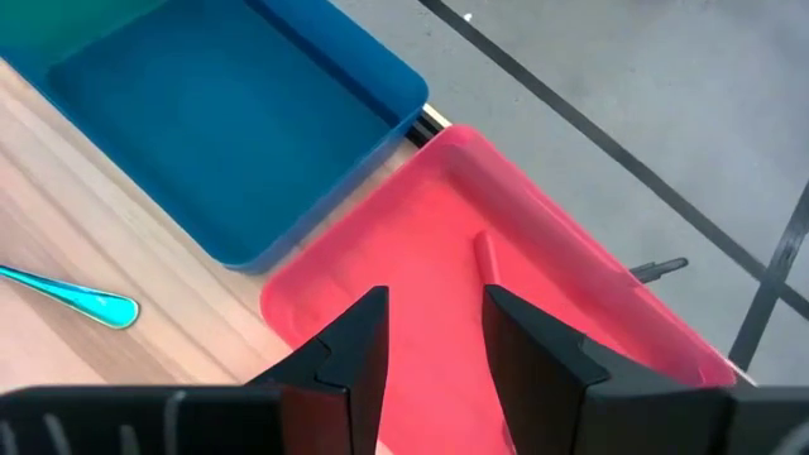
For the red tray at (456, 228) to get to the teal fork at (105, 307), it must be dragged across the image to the left.
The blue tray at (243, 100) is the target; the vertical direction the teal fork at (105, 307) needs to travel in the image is up.
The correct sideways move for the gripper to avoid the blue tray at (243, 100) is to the right.
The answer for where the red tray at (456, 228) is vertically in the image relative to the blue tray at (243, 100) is down.
